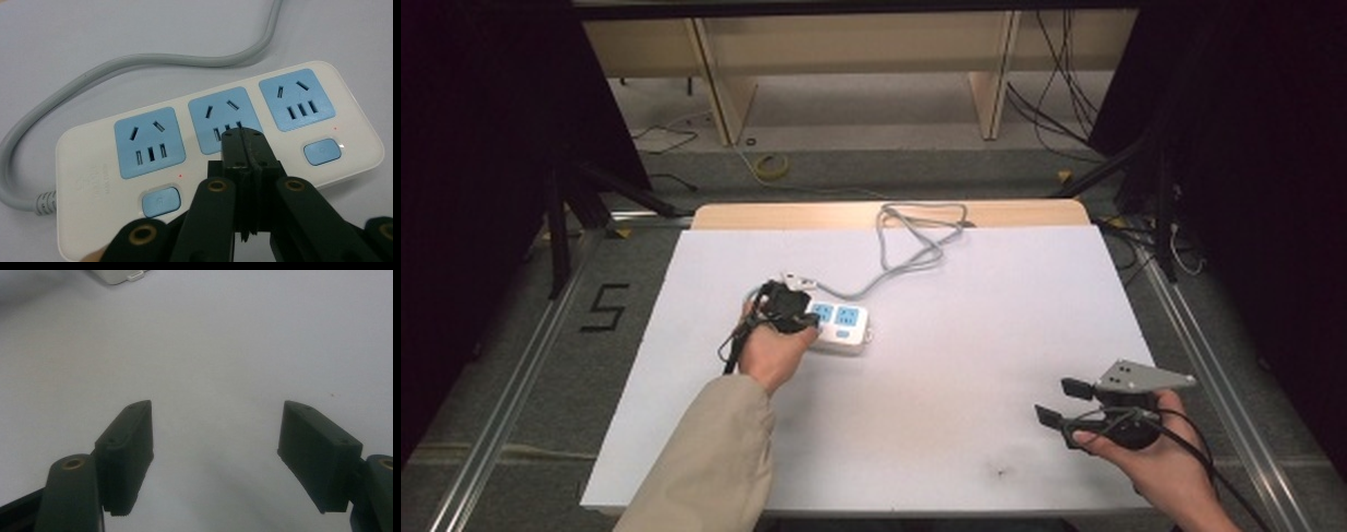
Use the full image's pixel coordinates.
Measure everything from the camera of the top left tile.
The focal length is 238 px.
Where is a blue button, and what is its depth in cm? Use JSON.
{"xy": [161, 200], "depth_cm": 11.4}
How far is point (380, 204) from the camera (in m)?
0.139
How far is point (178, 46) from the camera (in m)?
0.191
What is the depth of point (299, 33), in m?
0.193
